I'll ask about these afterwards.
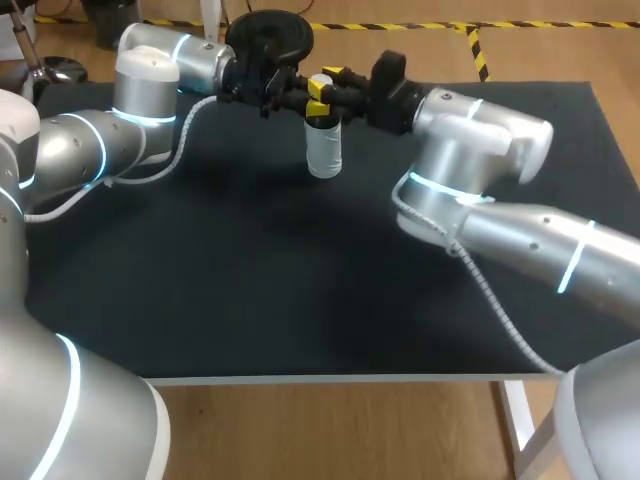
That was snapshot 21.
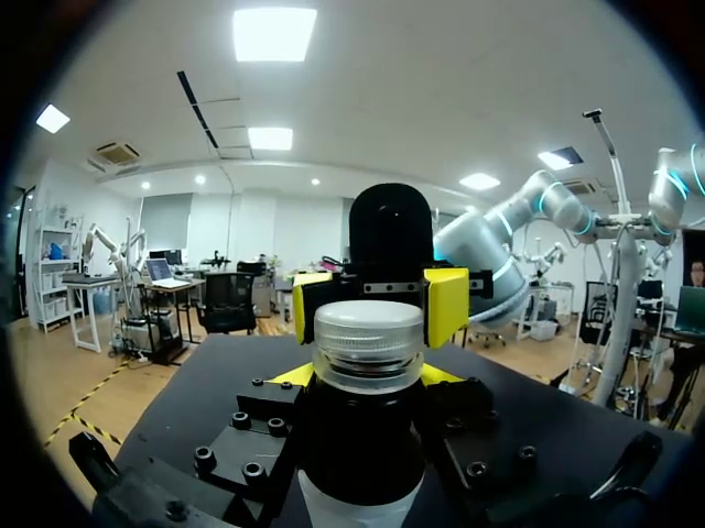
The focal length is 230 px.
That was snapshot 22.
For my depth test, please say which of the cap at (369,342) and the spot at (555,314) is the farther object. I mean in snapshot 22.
The spot at (555,314)

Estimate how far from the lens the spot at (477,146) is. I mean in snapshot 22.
2.02 m

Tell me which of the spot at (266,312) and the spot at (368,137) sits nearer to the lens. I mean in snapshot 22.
The spot at (368,137)

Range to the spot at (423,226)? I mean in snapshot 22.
0.20 m

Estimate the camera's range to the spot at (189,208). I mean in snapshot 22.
2.71 m

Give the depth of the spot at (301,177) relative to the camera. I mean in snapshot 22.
2.83 m

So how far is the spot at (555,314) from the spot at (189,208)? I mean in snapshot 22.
6.35 m

